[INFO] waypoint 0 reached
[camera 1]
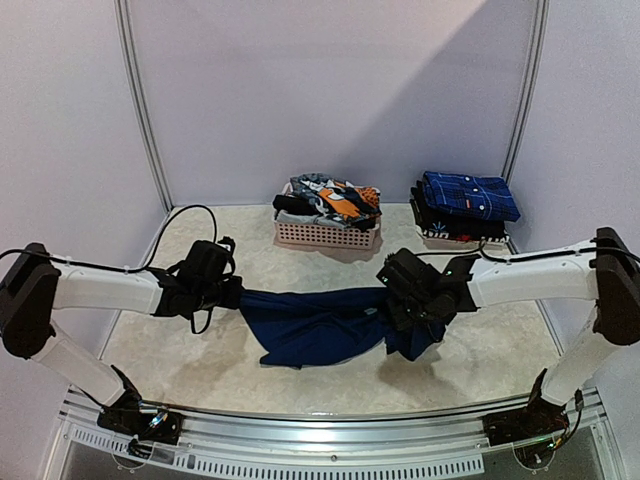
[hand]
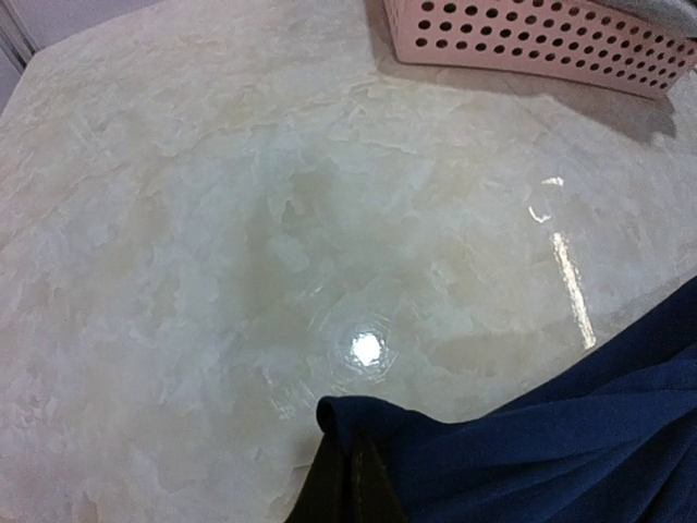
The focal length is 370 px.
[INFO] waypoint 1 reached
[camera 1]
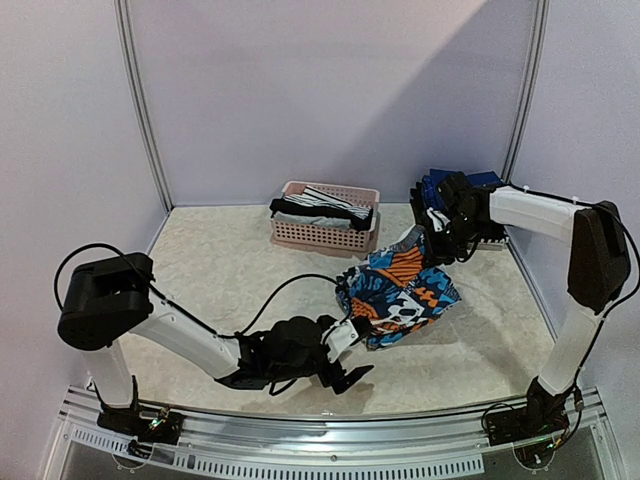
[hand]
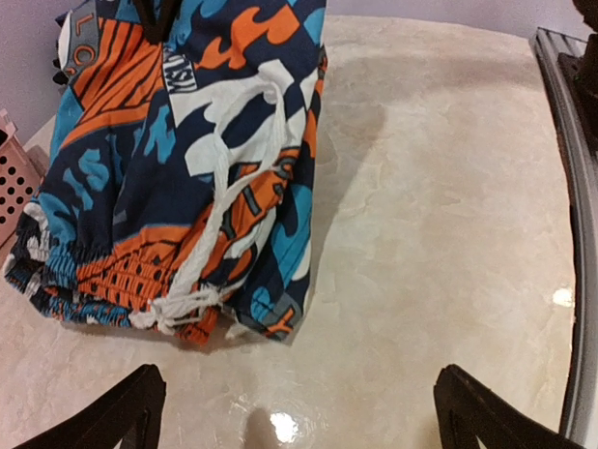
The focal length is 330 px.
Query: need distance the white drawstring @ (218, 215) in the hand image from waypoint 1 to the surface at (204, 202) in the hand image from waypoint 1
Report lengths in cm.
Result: 1.8 cm.
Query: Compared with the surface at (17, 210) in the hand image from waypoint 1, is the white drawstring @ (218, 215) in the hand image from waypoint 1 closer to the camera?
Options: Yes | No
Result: Yes
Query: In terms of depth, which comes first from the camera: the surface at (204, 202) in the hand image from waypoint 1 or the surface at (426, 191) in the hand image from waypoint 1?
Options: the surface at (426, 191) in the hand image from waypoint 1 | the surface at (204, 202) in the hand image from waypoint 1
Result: the surface at (204, 202) in the hand image from waypoint 1
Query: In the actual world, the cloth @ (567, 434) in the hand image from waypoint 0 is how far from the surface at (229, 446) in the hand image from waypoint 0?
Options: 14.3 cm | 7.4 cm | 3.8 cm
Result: 14.3 cm
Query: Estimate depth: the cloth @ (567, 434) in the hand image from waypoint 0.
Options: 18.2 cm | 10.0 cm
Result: 10.0 cm
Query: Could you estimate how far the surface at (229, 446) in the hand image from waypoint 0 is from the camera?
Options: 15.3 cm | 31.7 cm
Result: 15.3 cm
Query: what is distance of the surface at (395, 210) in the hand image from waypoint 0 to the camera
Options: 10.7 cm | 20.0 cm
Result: 20.0 cm
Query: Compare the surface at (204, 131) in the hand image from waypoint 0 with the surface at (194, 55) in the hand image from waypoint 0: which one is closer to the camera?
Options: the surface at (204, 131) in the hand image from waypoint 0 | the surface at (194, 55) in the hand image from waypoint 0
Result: the surface at (204, 131) in the hand image from waypoint 0
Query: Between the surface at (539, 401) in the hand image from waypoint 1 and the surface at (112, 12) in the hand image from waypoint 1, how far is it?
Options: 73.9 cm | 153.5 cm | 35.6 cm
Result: 35.6 cm
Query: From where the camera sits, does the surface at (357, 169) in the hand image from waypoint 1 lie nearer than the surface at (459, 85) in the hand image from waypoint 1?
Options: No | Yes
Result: Yes
